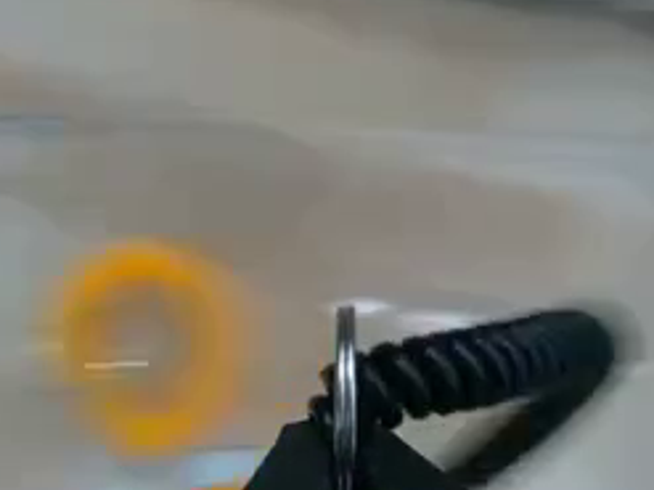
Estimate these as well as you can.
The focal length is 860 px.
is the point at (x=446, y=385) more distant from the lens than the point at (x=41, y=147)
no
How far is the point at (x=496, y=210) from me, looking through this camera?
about 245 mm
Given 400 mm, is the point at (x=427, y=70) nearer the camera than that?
yes
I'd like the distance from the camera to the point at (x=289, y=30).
about 246 mm
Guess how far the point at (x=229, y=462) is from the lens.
about 231 mm
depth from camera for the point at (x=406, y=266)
about 242 mm
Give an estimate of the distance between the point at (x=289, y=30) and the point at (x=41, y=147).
about 76 mm
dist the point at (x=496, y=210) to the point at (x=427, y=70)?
about 44 mm
